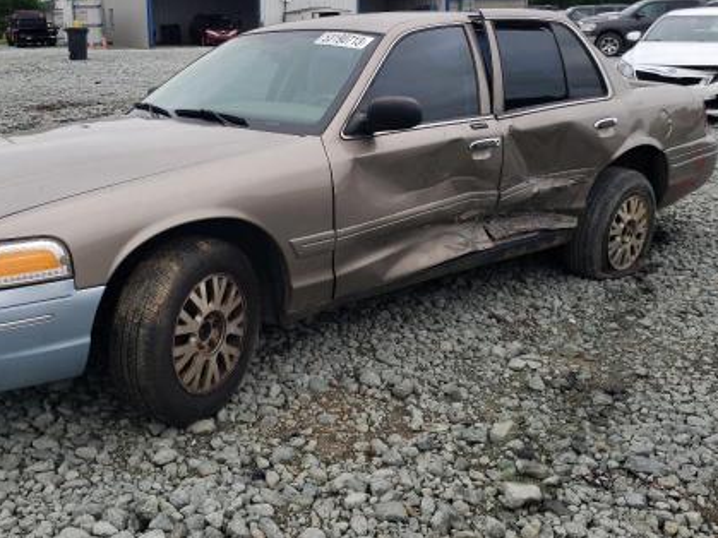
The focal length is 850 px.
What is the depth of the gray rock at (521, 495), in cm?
291.4
